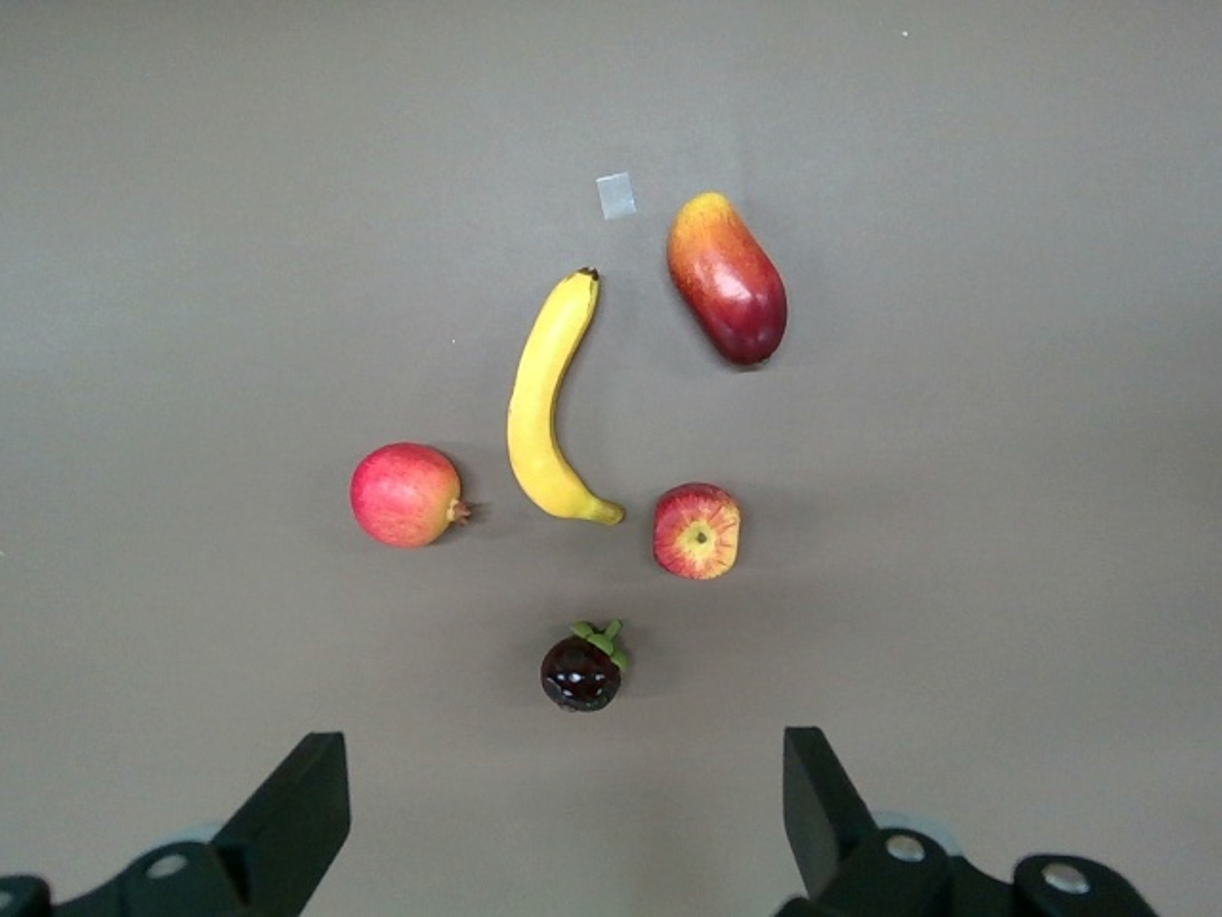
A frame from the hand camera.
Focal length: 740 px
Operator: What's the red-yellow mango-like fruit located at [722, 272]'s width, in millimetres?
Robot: Approx. 61mm.
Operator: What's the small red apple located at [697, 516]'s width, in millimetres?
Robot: Approx. 56mm.
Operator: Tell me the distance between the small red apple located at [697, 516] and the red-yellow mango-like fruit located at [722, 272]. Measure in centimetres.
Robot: Approx. 16.5cm.
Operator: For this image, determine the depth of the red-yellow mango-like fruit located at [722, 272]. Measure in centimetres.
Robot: Approx. 48.9cm.
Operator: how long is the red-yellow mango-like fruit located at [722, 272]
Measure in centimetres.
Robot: Approx. 11.6cm.
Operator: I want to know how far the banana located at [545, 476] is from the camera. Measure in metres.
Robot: Approx. 0.540m.
